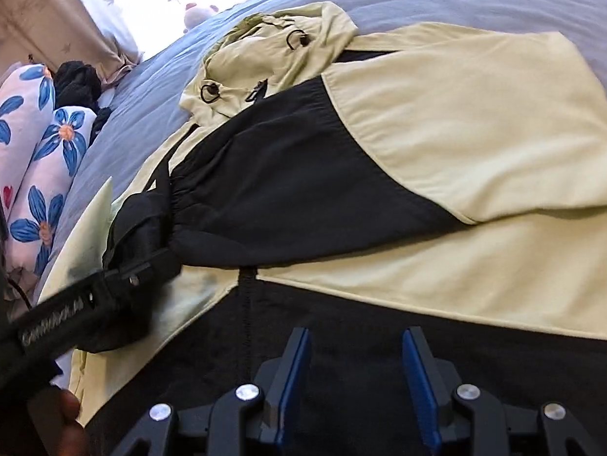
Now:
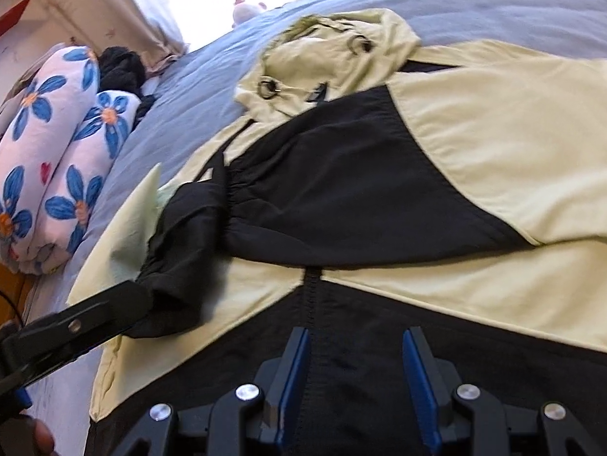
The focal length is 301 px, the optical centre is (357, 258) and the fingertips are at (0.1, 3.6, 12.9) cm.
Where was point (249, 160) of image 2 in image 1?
[190, 166]
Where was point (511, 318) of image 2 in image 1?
[447, 304]
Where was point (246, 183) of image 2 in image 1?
[188, 189]
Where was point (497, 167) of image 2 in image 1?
[432, 148]
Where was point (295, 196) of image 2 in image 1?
[232, 197]
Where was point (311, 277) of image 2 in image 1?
[246, 277]
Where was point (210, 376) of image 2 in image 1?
[162, 384]
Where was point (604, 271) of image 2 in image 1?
[551, 246]
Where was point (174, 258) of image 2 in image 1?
[124, 270]
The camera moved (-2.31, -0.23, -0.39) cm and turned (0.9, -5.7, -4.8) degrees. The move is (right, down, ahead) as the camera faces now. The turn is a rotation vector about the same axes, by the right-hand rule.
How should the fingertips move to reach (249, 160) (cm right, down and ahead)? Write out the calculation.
Match in image 1: (190, 166)
Lens distortion: too large to triangulate
Depth ≈ 27.6 cm
Right of the camera ≈ -10.8 cm
Down from the camera ≈ -9.8 cm
From the fingertips = (right, down, depth) − fingertips = (-10.8, -9.8, 27.6) − (0.1, 3.6, 12.9) = (-10.9, -13.4, 14.7) cm
Between the fingers? no
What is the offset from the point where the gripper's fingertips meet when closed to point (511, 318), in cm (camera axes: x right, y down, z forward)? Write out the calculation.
Match in image 1: (447, 304)
Lens distortion: too large to triangulate
Depth ≈ 13.0 cm
Right of the camera ≈ 7.5 cm
Down from the camera ≈ 2.9 cm
From the fingertips = (right, down, depth) − fingertips = (7.5, 2.9, 13.0) − (0.1, 3.6, 12.9) = (7.4, -0.7, 0.1) cm
Between the fingers? no
